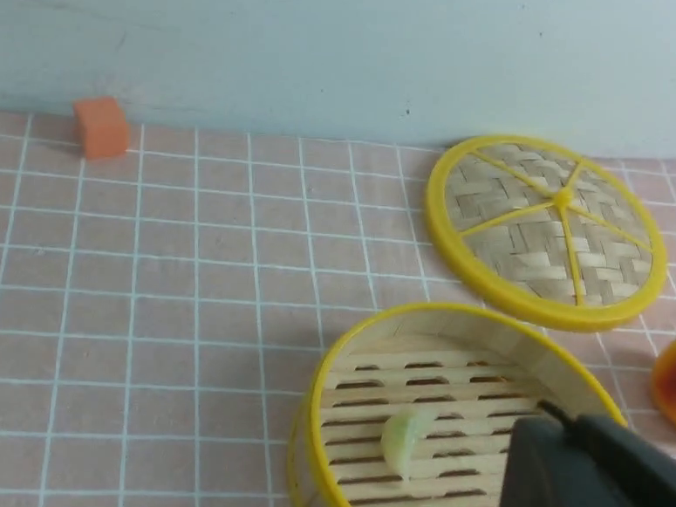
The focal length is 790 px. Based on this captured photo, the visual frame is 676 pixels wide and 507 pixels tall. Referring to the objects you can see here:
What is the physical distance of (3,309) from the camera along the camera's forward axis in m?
0.545

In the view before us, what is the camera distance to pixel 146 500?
0.487m

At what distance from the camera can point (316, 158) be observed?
732mm

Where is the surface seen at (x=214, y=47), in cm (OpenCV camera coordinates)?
(-10.3, -17.2, 65.6)

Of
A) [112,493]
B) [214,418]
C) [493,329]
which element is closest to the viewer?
[112,493]

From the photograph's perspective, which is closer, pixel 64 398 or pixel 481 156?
pixel 64 398

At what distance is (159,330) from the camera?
0.570 m

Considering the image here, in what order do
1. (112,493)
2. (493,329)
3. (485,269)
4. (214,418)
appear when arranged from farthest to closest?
(485,269)
(493,329)
(214,418)
(112,493)

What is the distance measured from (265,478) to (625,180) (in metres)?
0.506

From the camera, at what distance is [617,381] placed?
0.653 m

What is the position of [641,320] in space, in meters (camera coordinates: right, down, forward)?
(0.257, 0.058, 0.705)

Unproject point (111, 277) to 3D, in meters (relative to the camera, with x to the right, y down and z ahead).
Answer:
(-0.173, 0.018, 0.587)

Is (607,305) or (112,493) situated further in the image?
(607,305)

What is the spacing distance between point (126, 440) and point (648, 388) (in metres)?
0.414

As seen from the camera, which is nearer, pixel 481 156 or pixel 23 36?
pixel 23 36

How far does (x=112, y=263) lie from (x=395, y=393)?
236 millimetres

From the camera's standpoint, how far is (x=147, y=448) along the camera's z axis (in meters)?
0.508

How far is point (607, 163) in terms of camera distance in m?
0.842

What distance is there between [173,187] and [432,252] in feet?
0.754

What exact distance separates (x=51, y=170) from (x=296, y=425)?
30.3 centimetres

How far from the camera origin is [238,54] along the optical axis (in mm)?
667

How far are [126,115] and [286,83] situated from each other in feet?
0.480

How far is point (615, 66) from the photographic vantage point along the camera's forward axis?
744mm
